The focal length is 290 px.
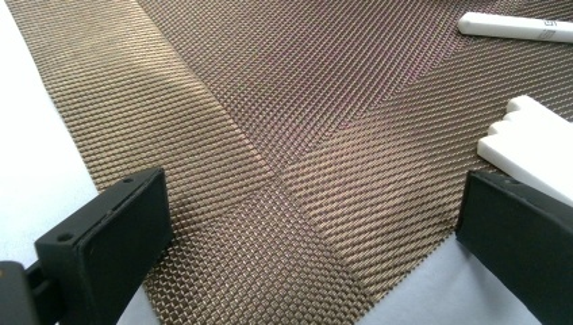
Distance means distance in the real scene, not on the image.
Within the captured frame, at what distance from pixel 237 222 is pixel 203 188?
0.057 feet

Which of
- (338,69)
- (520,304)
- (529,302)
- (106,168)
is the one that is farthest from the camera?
(338,69)

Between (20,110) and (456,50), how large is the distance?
18.7cm

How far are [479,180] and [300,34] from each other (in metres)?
0.098

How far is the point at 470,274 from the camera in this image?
0.291 feet

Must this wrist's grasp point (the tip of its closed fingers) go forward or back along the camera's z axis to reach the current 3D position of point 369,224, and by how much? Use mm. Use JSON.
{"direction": "back", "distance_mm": 18}

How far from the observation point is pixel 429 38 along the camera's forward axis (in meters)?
0.135

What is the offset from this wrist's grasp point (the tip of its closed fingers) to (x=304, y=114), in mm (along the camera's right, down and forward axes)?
(-3, -26, 1)

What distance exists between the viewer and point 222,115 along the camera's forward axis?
0.115 meters

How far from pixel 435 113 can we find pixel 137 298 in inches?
4.81

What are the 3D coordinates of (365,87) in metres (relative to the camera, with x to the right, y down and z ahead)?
(0.033, -0.031, 0.121)

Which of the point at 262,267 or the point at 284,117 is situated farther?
the point at 284,117

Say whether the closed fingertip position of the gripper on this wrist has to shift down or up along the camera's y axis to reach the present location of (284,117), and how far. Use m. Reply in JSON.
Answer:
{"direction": "up", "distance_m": 0.025}

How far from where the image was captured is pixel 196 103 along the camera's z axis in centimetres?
11.8

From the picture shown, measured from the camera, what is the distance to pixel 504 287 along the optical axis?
87 mm

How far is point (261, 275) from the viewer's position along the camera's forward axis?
0.089 metres

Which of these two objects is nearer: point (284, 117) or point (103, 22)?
point (284, 117)

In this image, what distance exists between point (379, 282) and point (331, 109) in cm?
6.5

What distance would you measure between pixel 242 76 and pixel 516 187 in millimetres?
101

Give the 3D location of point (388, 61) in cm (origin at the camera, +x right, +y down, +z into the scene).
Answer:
(4.5, -4.4, 12.8)

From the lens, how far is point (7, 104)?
0.390 ft

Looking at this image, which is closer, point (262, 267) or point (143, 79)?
point (262, 267)

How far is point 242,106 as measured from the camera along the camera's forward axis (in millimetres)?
117

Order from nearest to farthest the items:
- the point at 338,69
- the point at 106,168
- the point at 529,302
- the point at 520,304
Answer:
the point at 529,302 < the point at 520,304 < the point at 106,168 < the point at 338,69

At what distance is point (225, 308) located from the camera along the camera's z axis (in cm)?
8.5

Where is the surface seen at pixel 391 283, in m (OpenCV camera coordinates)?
(0.031, 0.036, 0.088)

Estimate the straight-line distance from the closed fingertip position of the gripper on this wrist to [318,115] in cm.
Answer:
2.6
